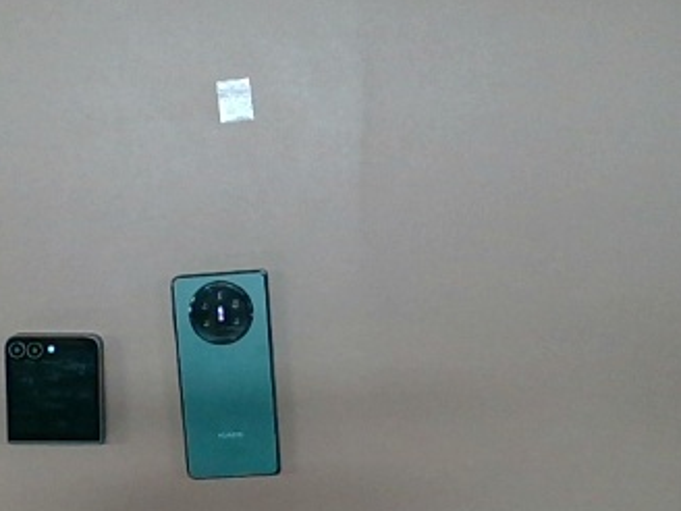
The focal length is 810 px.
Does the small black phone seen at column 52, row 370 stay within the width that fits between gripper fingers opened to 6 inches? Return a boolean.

True

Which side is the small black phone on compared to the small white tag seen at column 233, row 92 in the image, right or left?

left

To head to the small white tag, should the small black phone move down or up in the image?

up

